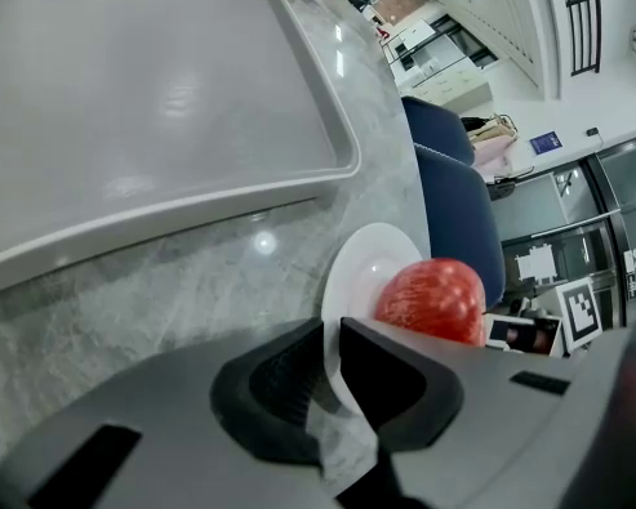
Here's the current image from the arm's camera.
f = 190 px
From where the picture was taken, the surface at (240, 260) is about 9.7cm away.
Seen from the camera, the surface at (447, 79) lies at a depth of 233.4cm.
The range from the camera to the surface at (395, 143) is 24.9cm.
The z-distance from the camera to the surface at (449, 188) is 32.8cm.
